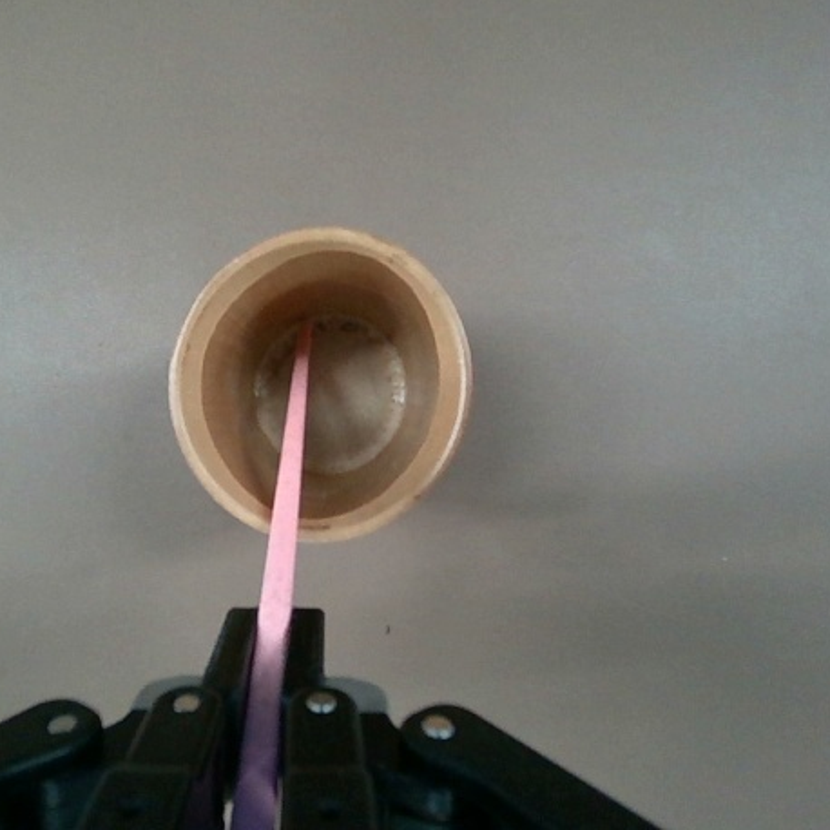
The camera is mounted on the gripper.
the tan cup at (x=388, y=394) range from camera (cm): 30.2
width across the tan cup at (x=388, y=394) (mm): 83
